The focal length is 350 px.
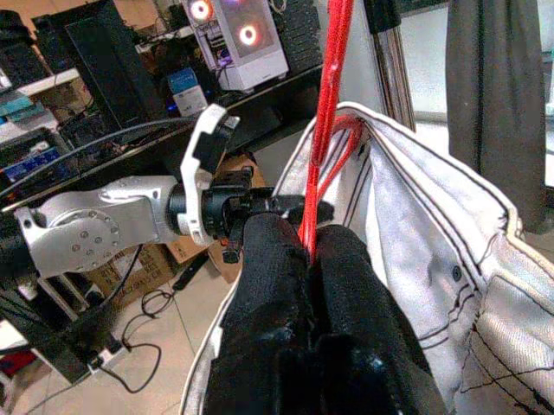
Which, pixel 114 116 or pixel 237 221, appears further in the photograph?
pixel 114 116

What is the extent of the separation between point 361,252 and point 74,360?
1.515m

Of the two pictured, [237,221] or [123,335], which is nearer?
[237,221]

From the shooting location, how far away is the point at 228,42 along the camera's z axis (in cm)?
120.5

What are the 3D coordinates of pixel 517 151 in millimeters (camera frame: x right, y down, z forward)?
(662, -143, 962)

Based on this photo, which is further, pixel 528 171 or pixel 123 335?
pixel 123 335

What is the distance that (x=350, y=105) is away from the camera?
15.6 cm

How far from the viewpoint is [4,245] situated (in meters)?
0.253

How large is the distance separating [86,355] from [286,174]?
4.574 ft

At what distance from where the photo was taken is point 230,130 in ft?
0.987

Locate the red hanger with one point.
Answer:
[333, 104]

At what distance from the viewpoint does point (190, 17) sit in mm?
1416

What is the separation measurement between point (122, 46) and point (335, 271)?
1.207 m

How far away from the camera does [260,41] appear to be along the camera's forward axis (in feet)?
4.079

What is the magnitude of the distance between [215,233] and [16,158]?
1.144 metres

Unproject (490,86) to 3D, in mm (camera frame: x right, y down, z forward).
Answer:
(577, -317, 945)

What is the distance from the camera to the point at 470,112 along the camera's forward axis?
100.9 cm

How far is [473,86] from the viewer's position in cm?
97.8
